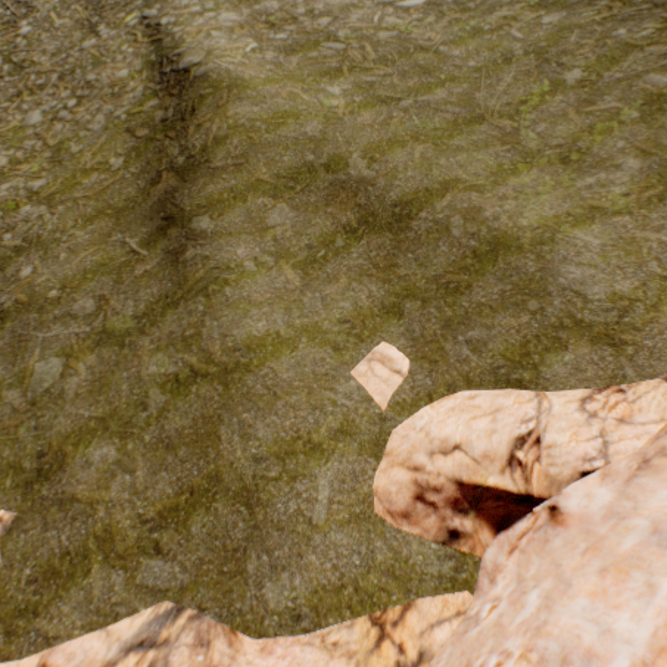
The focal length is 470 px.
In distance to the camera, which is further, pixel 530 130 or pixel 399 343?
pixel 530 130

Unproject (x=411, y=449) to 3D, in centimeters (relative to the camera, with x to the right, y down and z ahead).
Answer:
(180, 256, 1071)

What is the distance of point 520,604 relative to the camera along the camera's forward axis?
24.5 ft

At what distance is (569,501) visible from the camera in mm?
8427

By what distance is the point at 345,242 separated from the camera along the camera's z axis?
49.2 feet

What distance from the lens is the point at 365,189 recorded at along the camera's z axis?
15.7m

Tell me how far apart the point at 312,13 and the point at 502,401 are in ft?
76.7

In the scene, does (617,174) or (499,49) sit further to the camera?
(499,49)

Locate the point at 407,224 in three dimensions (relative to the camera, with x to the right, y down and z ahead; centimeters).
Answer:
(236, -347, 1443)

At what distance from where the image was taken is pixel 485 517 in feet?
31.2

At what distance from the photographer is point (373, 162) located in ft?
53.3

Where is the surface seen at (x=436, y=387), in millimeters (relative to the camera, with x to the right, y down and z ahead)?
(2600, 1305, 11639)

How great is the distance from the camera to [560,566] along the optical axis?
7.53 metres

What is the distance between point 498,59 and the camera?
18.6 m

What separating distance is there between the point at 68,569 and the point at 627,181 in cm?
1782

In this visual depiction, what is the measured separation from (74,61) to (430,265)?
85.1 ft

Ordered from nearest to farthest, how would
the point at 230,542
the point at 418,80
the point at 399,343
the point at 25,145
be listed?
1. the point at 230,542
2. the point at 399,343
3. the point at 418,80
4. the point at 25,145

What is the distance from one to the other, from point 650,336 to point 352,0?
2414 cm

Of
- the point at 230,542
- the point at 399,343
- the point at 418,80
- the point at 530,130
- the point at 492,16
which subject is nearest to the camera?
the point at 230,542

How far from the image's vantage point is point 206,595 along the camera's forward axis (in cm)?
1045

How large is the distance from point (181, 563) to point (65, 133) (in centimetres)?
2159

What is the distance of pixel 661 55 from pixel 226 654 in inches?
860

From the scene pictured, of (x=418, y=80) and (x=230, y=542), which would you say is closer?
(x=230, y=542)
